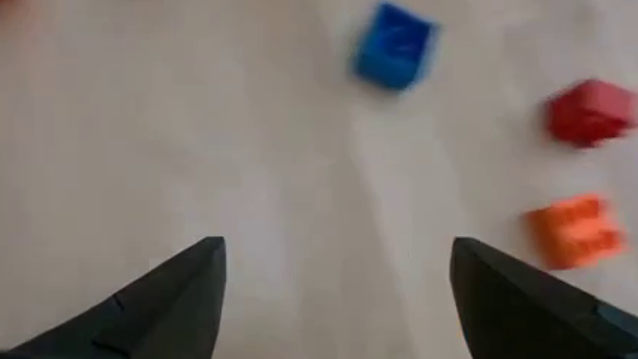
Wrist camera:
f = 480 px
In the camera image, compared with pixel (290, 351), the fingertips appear higher.
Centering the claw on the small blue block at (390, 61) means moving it 4 centimeters right and 3 centimeters up.
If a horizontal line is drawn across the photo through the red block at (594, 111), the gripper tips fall below it.
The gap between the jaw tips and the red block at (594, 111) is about 19 centimeters.
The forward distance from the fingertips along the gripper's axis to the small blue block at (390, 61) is 13 centimeters.
